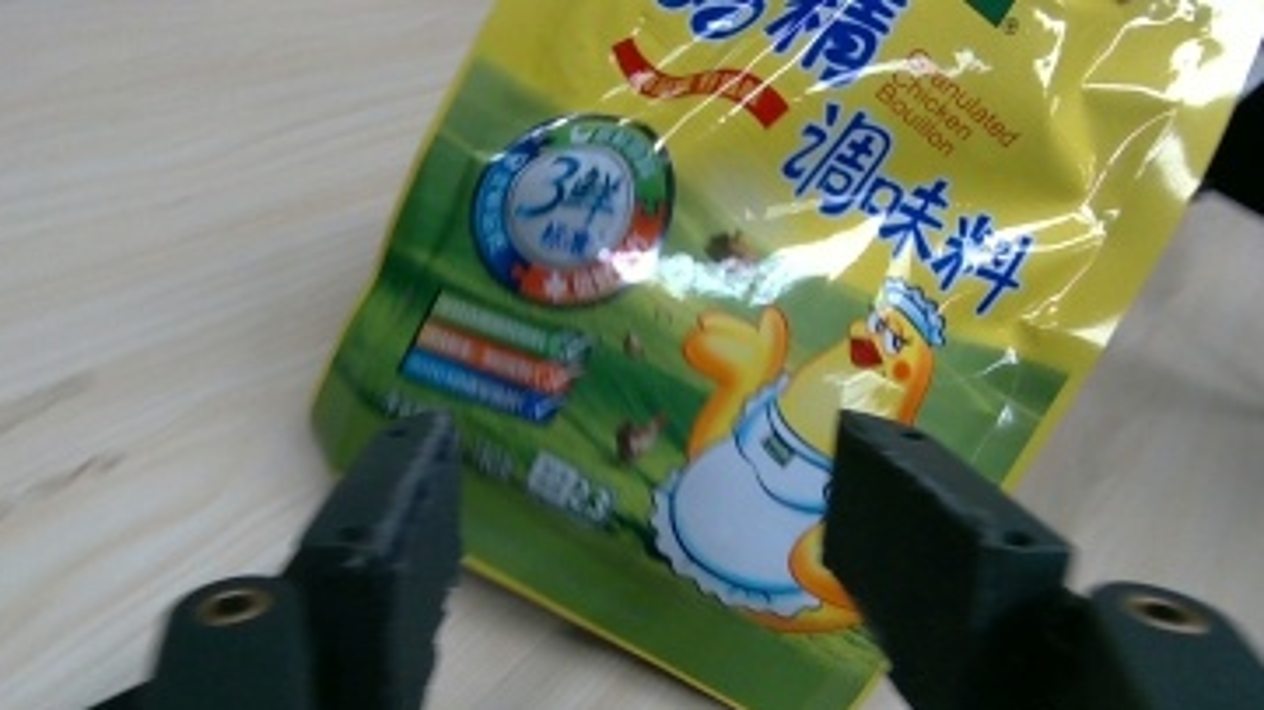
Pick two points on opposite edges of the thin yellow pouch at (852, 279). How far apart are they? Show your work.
Physical span ≈ 15.2 cm
Endpoints: (465, 71), (1069, 395)
Span in pixels = sqrt((1069 - 465)^2 + (395 - 71)^2) = 685 px
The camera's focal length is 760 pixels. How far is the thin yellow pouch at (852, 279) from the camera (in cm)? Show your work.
Distance = focal length * physical span / span in pixels = 760 * 15.2 / 685 = 16.9 cm
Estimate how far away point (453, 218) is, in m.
0.165
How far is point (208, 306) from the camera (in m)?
0.219
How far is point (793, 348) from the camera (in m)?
0.164
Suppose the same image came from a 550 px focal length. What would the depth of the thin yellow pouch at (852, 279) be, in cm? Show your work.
Distance = focal length * physical span / span in pixels = 550 * 15.2 / 685 = 12.2 cm
